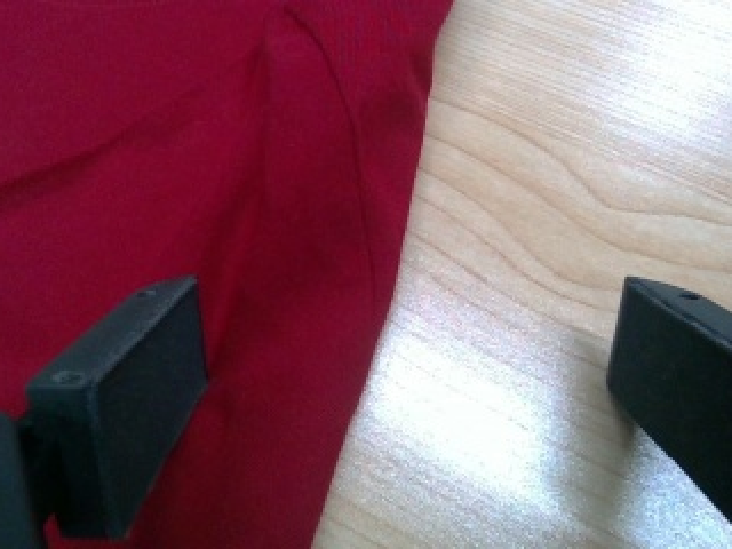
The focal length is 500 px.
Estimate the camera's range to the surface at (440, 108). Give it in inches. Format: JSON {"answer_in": 5.5}
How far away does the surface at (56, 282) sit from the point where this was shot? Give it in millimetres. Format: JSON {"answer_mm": 103}
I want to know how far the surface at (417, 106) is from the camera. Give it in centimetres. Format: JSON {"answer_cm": 12.9}
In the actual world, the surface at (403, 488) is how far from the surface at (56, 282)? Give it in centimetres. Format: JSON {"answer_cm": 8.3}
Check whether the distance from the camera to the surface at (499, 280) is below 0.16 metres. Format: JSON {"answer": true}
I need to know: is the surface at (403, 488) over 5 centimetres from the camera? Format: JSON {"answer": true}
